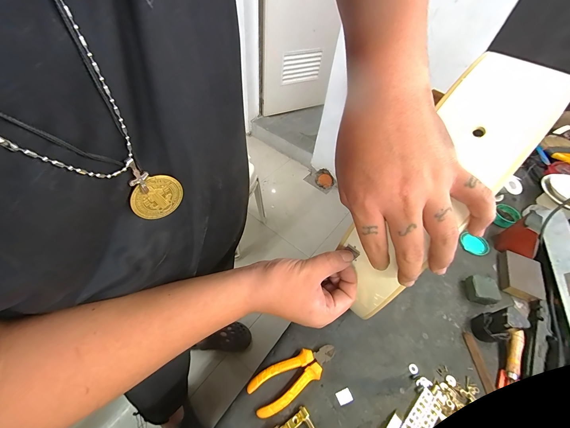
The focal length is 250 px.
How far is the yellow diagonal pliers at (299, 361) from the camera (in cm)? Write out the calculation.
Opposite edges: (250, 394), (323, 346)
Actual size across the view ≈ 14.7 cm
Size in the image = sqrt((323 - 250)^2 + (394 - 346)^2) = 87 px
Distance from the camera = focal length * actual size / size in the image = 250 * 14.7 / 87 = 42.2 cm
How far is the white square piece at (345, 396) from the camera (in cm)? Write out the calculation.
Opposite edges: (337, 400), (351, 393)
Actual size across the view ≈ 2.6 cm
Size in the image = sqrt((351 - 337)^2 + (400 - 393)^2) = 16 px
Distance from the camera = focal length * actual size / size in the image = 250 * 2.6 / 16 = 40.6 cm
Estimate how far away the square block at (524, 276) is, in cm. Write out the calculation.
Opposite edges: (521, 255), (521, 300)
Actual size across the view ≈ 9.7 cm
Size in the image = 300 - 255 = 45 px
Distance from the camera = focal length * actual size / size in the image = 250 * 9.7 / 45 = 53.9 cm
